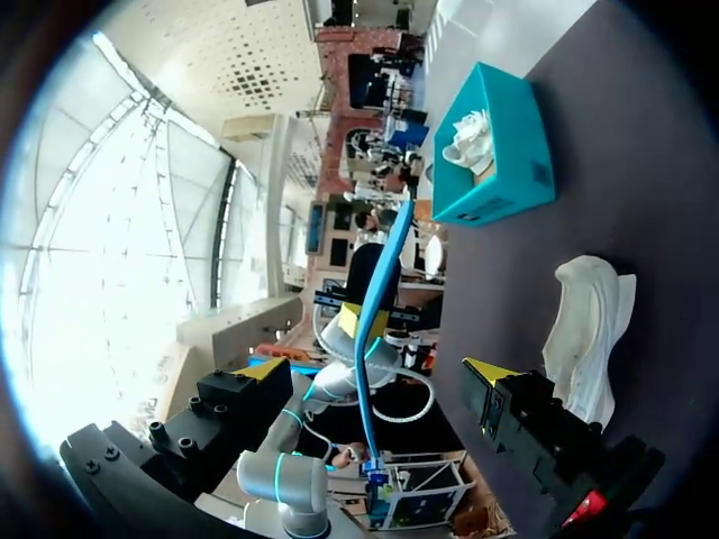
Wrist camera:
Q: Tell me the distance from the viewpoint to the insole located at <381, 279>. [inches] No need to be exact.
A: about 7 in
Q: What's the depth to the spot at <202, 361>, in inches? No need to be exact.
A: about 170 in
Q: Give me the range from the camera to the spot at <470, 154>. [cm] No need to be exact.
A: about 52 cm
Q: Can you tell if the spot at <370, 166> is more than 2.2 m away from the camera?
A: yes
